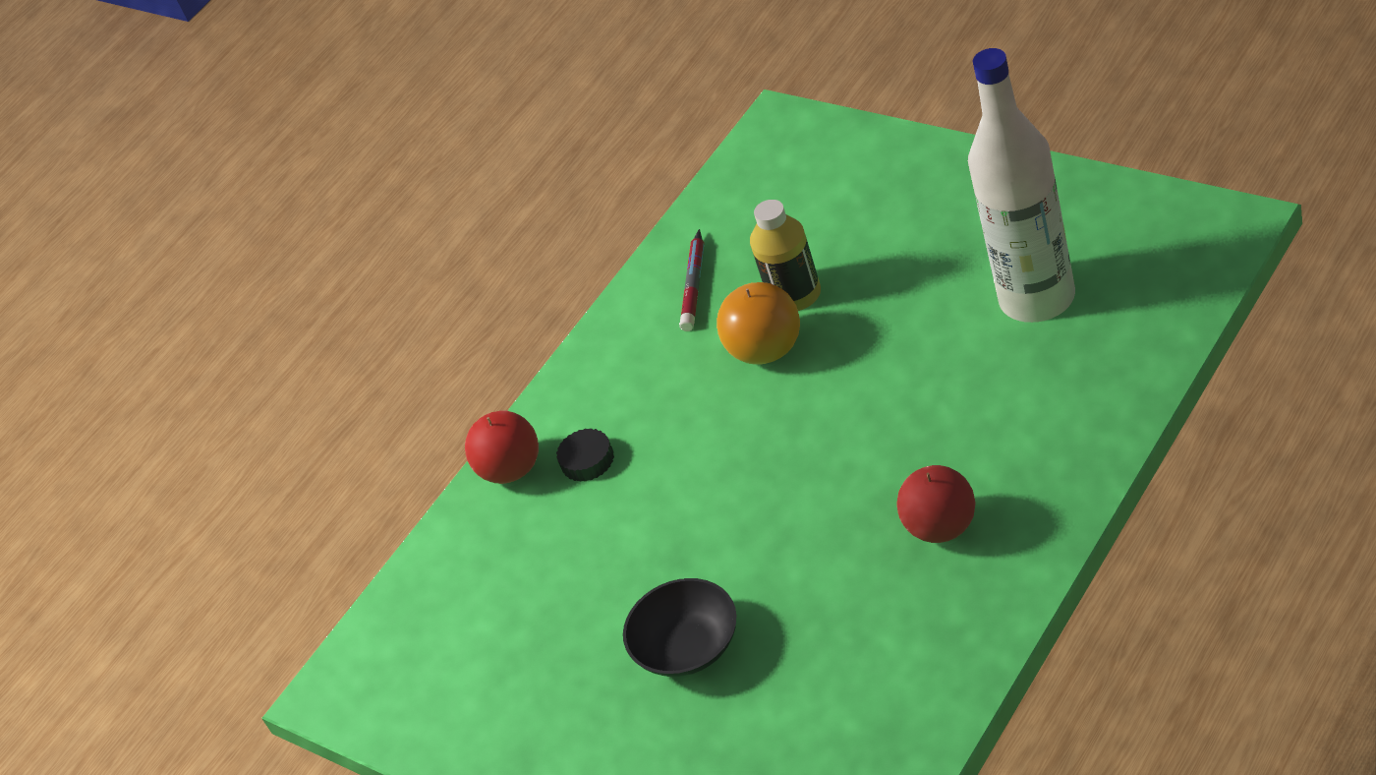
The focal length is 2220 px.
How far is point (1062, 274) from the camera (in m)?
2.137
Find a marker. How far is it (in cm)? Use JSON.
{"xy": [692, 283], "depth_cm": 230.6}
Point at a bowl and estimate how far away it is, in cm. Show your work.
Position in the image: (680, 626)
Edge pixels: (623, 627), (734, 627)
Span in pixels = 734 - 623 = 111 px
Actual span ~ 10.1 cm
Depth = focal length * actual span / span in pixels = 2220 * 10.1 / 111 = 202.0 cm
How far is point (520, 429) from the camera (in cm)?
216.3
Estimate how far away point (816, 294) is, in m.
2.260
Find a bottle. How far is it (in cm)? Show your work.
Position in the image: (1017, 202)
Edge pixels: (975, 192), (1054, 177)
Span in pixels = sqrt((1054 - 975)**2 + (192 - 177)**2) = 80 px
Actual span ~ 7.4 cm
Depth = focal length * actual span / span in pixels = 2220 * 7.4 / 80 = 205.3 cm
